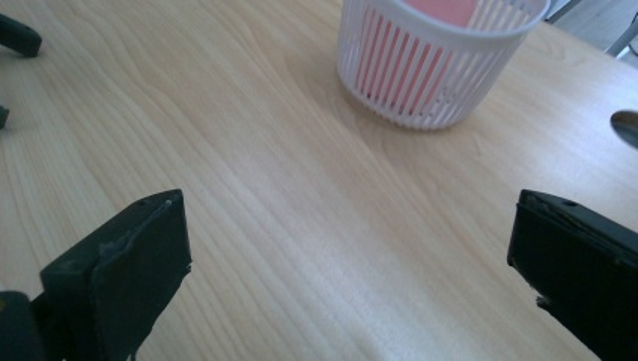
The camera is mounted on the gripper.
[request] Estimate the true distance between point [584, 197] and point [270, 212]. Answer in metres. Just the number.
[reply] 0.223
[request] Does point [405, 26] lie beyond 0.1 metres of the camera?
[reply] Yes
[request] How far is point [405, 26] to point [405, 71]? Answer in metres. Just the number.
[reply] 0.030
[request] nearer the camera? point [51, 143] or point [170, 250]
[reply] point [170, 250]
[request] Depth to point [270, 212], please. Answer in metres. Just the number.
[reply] 0.212
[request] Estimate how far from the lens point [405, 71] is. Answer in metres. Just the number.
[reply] 0.209
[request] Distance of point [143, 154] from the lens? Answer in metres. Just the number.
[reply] 0.233
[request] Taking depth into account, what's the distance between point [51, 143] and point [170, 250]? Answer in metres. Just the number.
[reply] 0.229
